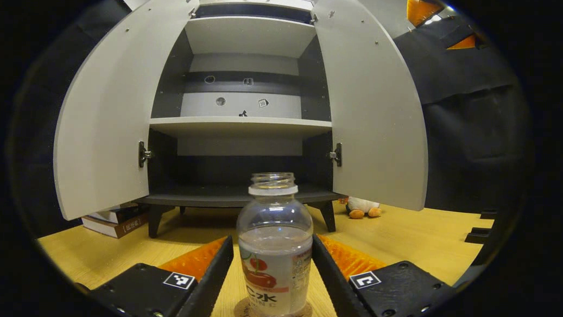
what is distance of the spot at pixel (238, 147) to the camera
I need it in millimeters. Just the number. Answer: 600
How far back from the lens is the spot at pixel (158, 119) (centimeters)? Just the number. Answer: 30.5
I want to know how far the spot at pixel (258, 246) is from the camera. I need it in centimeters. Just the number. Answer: 10.7
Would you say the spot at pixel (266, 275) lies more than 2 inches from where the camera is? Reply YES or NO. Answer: YES
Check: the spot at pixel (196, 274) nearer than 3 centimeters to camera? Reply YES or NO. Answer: NO
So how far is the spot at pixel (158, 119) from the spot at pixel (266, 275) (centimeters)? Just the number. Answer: 38.7
